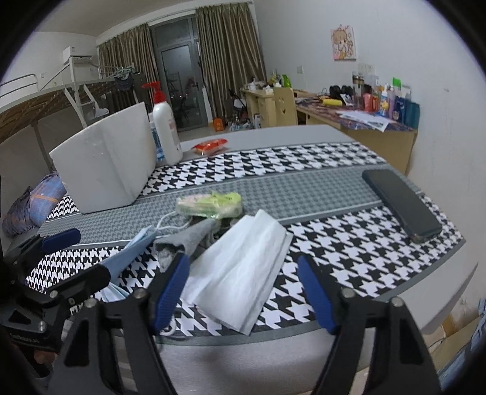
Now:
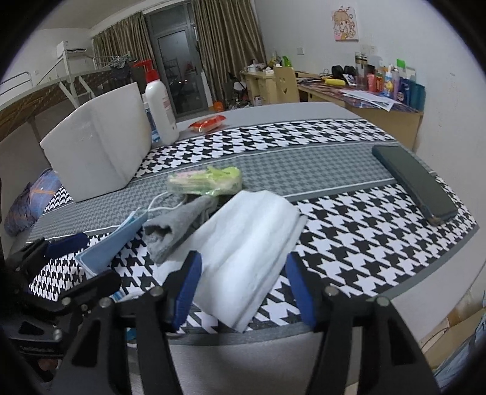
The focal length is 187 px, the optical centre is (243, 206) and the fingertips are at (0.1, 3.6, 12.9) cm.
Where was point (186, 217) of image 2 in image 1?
[195, 237]
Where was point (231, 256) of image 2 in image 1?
[232, 270]
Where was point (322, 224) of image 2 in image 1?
[312, 244]
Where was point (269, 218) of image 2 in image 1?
[264, 238]
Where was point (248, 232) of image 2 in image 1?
[246, 250]
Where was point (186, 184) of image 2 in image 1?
[193, 207]
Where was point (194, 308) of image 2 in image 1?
[200, 314]
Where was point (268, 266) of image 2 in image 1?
[264, 278]
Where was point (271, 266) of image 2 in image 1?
[266, 279]
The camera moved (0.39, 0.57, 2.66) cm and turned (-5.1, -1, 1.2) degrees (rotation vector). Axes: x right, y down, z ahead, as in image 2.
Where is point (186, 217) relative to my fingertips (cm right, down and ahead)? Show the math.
Match in image 1: (195, 237)
Lens distortion: too large to triangulate
Depth by eye ≈ 13.2 cm
Right of the camera ≈ -4.2 cm
Down from the camera ≈ 0.8 cm
Offset = (right, down, depth) - fingertips = (-4.2, 0.8, 13.2) - (0.1, 3.6, 12.9) = (-4.3, -2.8, 0.3) cm
Between the fingers? no
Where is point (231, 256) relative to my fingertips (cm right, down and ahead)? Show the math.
Match in image 1: (232, 270)
Lens distortion: small
Without the rotation = (232, 270) rotated by (5.1, 1, -1.2) degrees = (237, 252)
Parallax in x = 237 - 231 = 6 px, too small to triangulate
Depth by eye ≈ 12.7 cm
Right of the camera = (x - centre x) × depth / focal length = (231 - 243) × 12.7 / 187 = -0.8 cm
Down from the camera = (y - centre y) × depth / focal length = (256 - 206) × 12.7 / 187 = 3.4 cm
Offset = (right, down, depth) - fingertips = (-0.8, 3.4, 12.7) - (0.1, 3.6, 12.9) = (-0.9, -0.2, -0.2) cm
Between the fingers? yes
